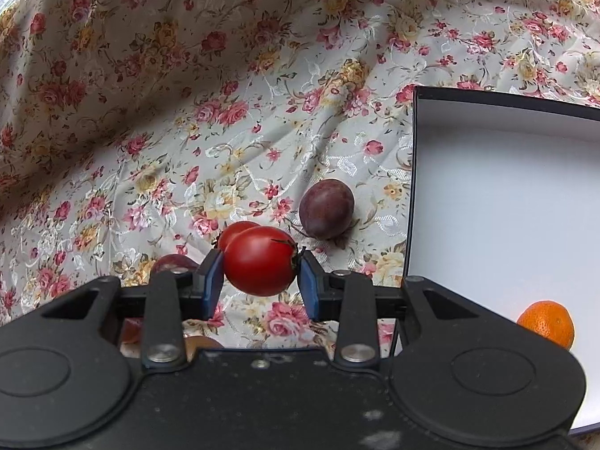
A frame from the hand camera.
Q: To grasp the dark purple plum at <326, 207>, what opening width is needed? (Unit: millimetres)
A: Roughly 34 mm.
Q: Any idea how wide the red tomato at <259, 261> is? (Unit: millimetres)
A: Roughly 27 mm.
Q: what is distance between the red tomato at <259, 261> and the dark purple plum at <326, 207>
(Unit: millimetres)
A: Roughly 88 mm.
